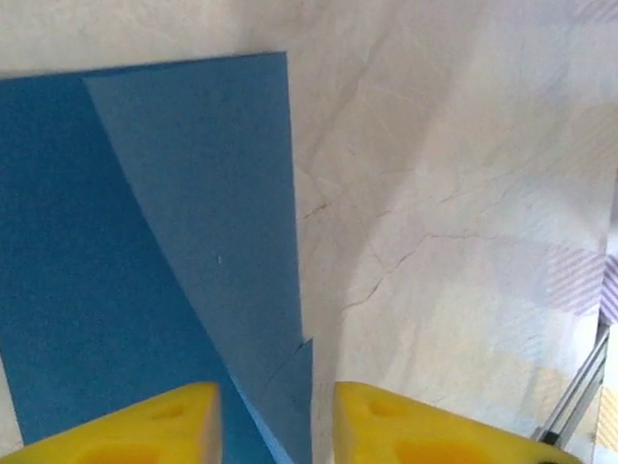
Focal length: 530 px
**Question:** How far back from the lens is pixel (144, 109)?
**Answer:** Roughly 122 mm.

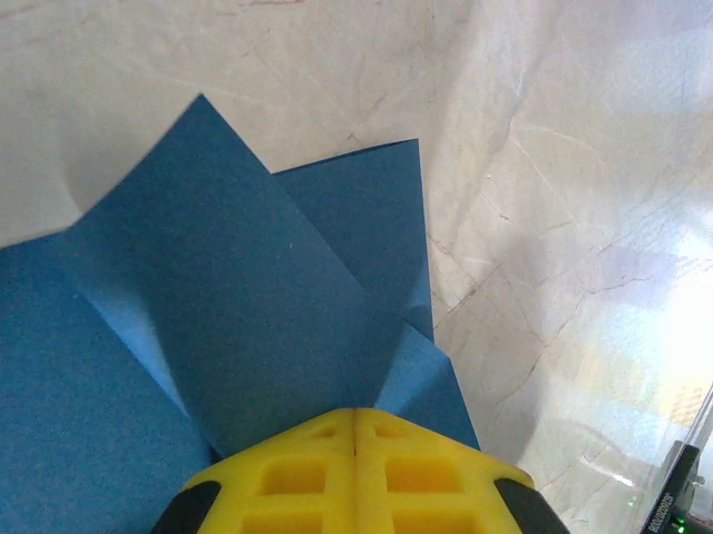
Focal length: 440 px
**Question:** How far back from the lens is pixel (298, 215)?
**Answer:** Roughly 74 mm.

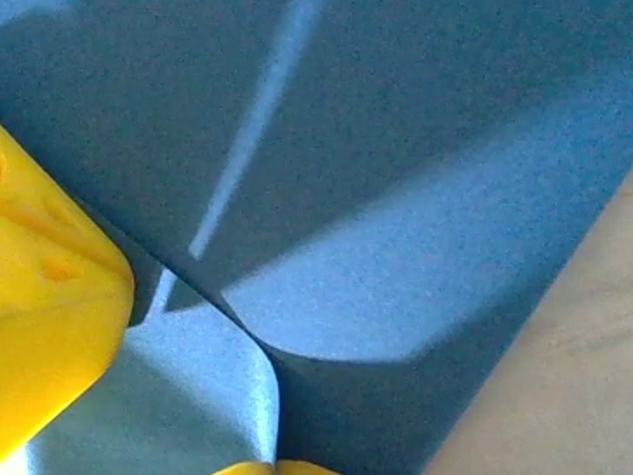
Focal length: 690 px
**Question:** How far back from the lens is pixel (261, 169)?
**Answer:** Roughly 90 mm.

